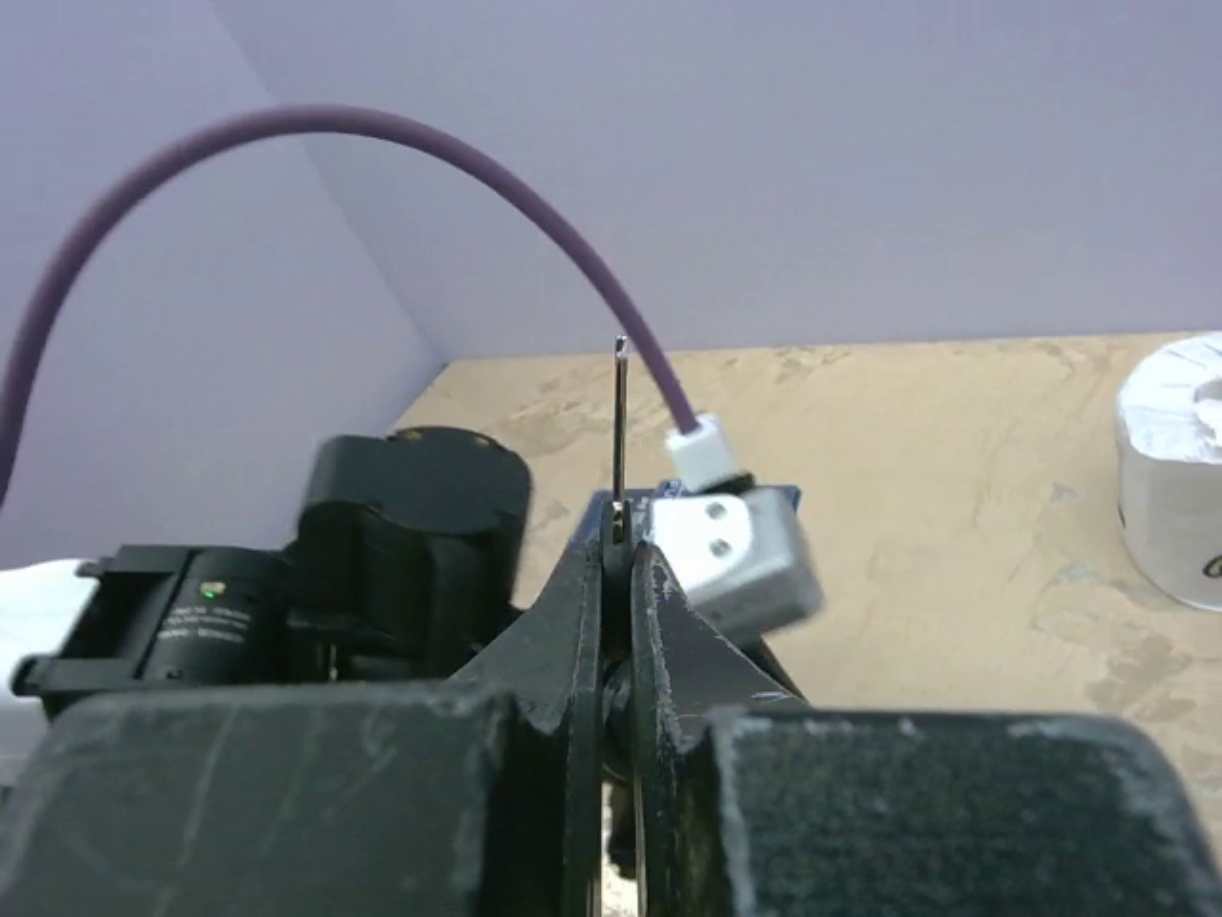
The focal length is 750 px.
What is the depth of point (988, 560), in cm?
49.5
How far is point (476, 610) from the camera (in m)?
0.23
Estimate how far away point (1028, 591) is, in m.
0.47
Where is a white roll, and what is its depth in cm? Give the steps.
Position in the image: (1169, 405)
Edges: (1169, 344), (1169, 593)
Size in pixels = 593 − 344 = 249 px
True size ≈ 14.2 cm
Depth = focal length × true size / size in pixels = 750 × 14.2 / 249 = 42.8 cm
